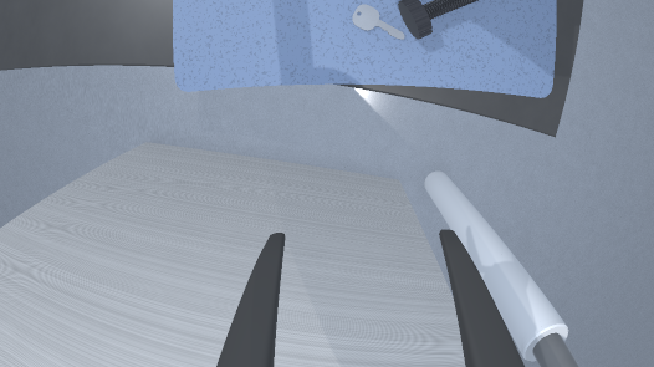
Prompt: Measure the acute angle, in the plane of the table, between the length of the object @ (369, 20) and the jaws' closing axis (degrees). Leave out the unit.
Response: 28

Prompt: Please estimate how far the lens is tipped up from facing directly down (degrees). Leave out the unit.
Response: 21

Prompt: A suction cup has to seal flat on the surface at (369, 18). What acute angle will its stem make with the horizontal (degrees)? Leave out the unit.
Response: 90

